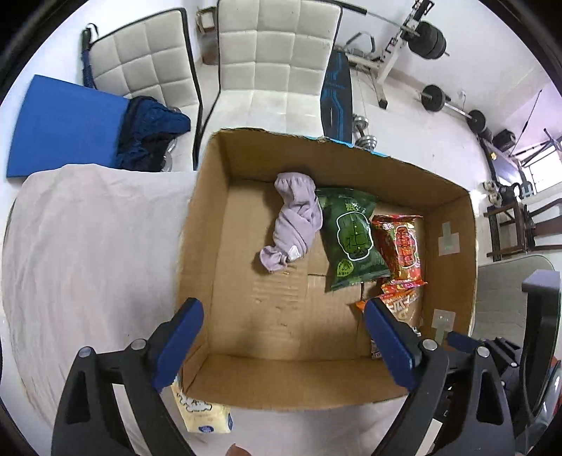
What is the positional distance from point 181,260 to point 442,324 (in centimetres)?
33.5

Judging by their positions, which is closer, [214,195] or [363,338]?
[214,195]

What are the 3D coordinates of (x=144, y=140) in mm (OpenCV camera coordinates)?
(-444, -315, 535)

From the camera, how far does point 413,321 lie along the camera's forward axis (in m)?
0.279

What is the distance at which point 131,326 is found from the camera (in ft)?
0.767

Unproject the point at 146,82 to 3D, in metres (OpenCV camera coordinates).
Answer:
(-0.474, -0.541, 0.487)

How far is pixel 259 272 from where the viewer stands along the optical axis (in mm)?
267

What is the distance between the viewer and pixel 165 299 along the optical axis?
9.88 inches

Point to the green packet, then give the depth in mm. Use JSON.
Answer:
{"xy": [351, 239], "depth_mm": 252}

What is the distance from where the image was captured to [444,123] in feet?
4.526

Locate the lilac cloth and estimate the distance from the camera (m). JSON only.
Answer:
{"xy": [297, 222], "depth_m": 0.242}

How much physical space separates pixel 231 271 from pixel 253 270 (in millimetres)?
28

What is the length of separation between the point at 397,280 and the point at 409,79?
216.8 cm

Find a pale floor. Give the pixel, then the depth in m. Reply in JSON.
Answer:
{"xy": [421, 140], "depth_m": 1.259}

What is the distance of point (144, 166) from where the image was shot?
52.9cm

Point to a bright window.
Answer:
[542,172]

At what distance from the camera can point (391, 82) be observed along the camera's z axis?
1.372 metres

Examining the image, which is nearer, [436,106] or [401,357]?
[401,357]

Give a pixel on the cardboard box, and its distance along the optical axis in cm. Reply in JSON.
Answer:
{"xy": [453, 245], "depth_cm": 23.6}

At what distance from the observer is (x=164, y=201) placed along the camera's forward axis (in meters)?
0.274

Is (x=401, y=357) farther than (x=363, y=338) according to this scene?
No

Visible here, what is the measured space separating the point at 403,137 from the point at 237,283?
1.531 m
